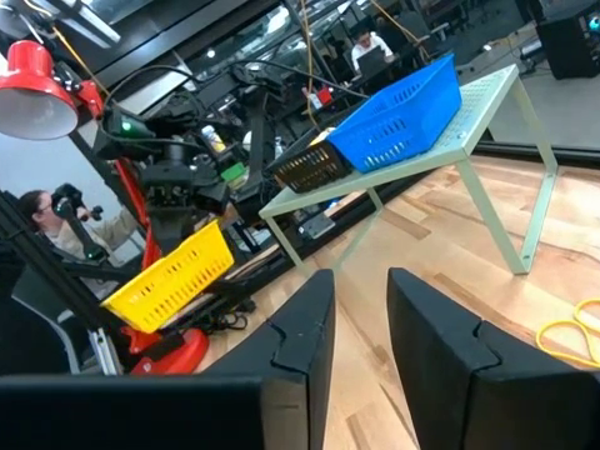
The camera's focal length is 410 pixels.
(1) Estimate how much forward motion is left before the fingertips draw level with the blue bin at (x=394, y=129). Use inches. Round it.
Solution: 12
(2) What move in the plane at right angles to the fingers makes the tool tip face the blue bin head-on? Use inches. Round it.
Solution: 2 to the right / 0 up
